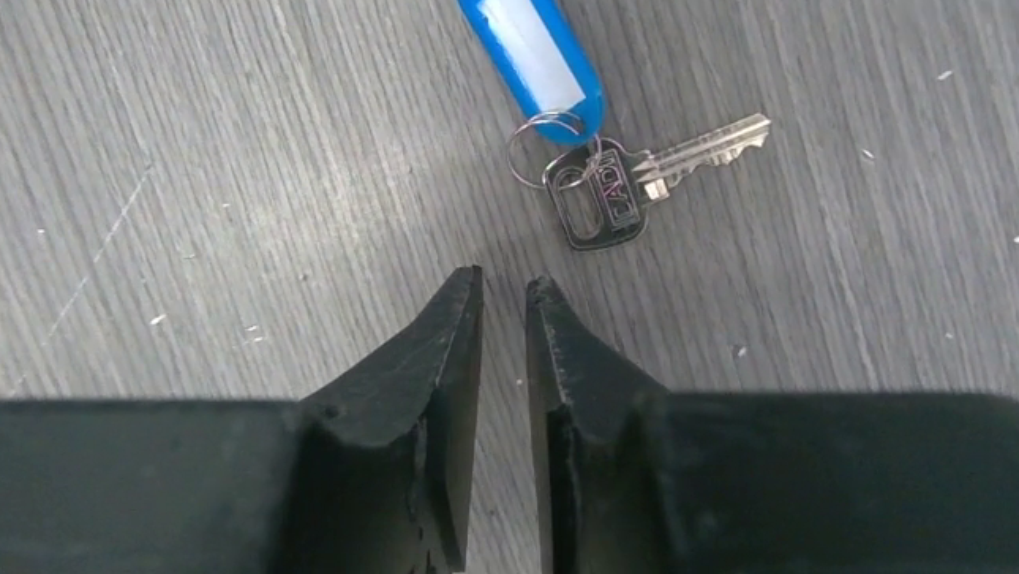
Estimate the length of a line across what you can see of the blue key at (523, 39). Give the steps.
Actual span ≈ 1.7 cm
Edges: (492, 58), (563, 17)
Span in pixels = √((563 - 492)² + (58 - 17)²) = 82 px
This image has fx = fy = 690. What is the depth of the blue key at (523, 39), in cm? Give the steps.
Distance = focal length · actual span / span in pixels = 690 · 1.7 / 82 = 14.3 cm
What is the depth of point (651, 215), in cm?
15.7
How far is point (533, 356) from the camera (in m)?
0.14
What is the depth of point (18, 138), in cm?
15.3
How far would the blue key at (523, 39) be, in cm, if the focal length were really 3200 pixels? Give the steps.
Distance = focal length · actual span / span in pixels = 3200 · 1.7 / 82 = 66.3 cm
